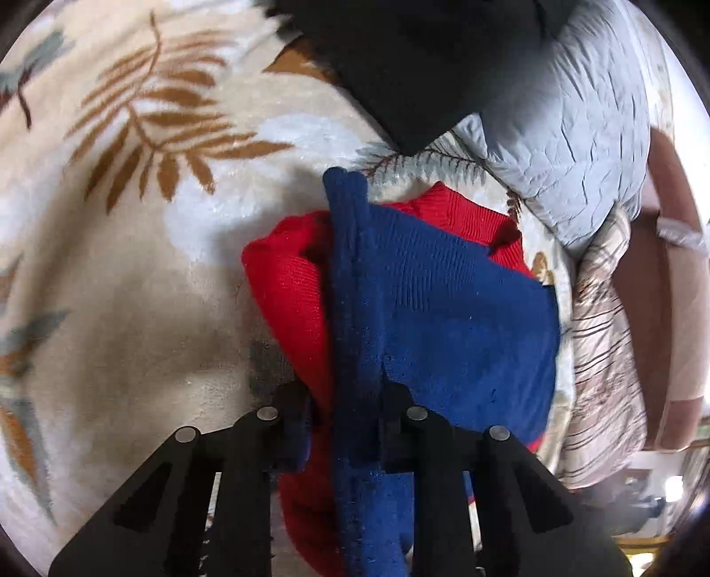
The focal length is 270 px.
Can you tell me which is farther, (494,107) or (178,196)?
(494,107)

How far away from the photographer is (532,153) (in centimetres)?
21.7

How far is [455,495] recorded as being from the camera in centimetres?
4.6

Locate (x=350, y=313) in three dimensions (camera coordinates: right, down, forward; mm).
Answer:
(3, 9, 103)

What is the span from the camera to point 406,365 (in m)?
0.141

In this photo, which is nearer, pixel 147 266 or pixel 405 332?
pixel 147 266

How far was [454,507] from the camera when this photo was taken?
0.140 feet

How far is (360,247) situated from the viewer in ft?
0.374

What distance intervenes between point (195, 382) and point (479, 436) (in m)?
0.118

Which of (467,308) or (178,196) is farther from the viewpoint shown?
(467,308)

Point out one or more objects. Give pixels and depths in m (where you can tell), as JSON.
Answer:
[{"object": "grey quilted pillow", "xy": [577, 133]}, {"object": "striped cushion", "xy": [608, 355]}, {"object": "black garment", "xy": [422, 67], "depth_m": 0.144}, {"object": "cream leaf-patterned blanket", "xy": [133, 266], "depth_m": 0.096}]

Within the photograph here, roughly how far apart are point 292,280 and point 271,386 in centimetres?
6.2

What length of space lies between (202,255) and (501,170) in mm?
310

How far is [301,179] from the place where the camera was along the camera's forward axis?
149mm

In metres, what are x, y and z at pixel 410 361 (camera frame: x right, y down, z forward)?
(0.038, 0.039, 0.143)

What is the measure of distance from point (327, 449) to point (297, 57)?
0.847 feet

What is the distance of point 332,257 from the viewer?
0.372ft

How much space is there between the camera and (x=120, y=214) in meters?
0.093
